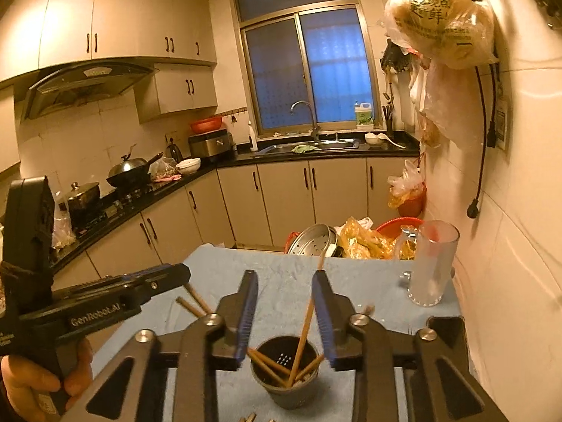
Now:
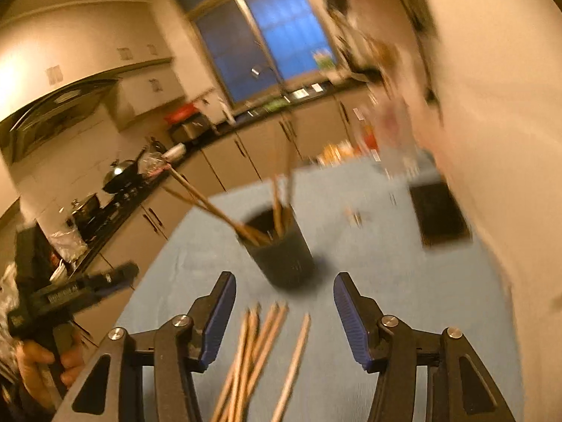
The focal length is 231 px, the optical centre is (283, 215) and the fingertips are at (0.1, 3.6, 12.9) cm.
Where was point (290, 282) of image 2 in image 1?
[292, 407]
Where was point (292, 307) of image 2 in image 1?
out of view
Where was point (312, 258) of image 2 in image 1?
[318, 385]
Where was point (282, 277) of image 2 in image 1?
[287, 405]
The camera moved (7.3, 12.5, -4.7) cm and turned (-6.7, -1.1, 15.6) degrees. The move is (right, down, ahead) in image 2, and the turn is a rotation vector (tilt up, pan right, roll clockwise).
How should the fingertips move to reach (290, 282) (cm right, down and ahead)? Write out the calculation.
Match in image 1: (292, 407)
Lens distortion: too large to triangulate
Depth by eye ~ 30.4 cm
Right of the camera ~ 1.0 cm
Down from the camera ~ 9.0 cm
Offset = (right, down, depth) - fingertips = (1.0, 9.0, 30.4) - (0.1, 3.6, 12.9) = (0.9, 5.4, 17.5) cm
Between the fingers? no
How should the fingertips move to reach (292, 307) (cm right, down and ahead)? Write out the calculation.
Match in image 1: out of view, so can't triangulate
Depth by eye ~ 28.9 cm
Right of the camera ~ 1.2 cm
Down from the camera ~ 12.1 cm
Offset = (right, down, depth) - fingertips = (1.2, 12.1, 28.9) - (0.1, 3.6, 12.9) = (1.1, 8.5, 16.0) cm
Between the fingers? no
